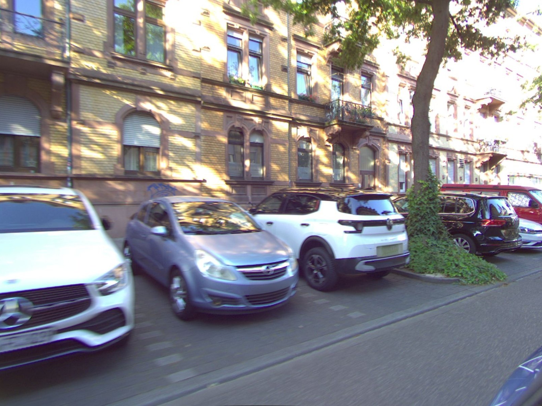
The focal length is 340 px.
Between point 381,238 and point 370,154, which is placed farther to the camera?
point 370,154

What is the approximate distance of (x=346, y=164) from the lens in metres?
16.6

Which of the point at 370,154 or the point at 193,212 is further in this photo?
the point at 370,154

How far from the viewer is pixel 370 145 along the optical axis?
17.9 metres

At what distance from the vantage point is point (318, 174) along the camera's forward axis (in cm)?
1530

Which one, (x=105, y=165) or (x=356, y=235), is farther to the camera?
(x=105, y=165)

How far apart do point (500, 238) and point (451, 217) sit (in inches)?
43.5

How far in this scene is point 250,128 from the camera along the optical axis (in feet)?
42.4

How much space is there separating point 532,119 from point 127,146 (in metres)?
34.1

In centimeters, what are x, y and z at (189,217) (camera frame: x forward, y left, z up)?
(682, 167, -29)

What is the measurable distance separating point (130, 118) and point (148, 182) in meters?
2.02

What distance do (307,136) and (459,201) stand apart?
7765 mm

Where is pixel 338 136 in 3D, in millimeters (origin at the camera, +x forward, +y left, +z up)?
(16047, -3193, 3050)

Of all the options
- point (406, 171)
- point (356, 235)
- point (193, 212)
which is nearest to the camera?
point (356, 235)

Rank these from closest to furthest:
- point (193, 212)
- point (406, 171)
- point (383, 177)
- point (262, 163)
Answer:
1. point (193, 212)
2. point (262, 163)
3. point (383, 177)
4. point (406, 171)

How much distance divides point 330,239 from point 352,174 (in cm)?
1187

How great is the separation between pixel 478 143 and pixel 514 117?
6.95 m

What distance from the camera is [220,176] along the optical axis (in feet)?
40.0

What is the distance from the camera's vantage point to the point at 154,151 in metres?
11.3

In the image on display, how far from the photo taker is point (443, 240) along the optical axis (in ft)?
24.3

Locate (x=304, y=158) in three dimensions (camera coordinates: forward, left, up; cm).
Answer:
(1987, -196, 254)

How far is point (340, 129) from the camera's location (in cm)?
1600

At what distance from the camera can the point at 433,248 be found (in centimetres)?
707
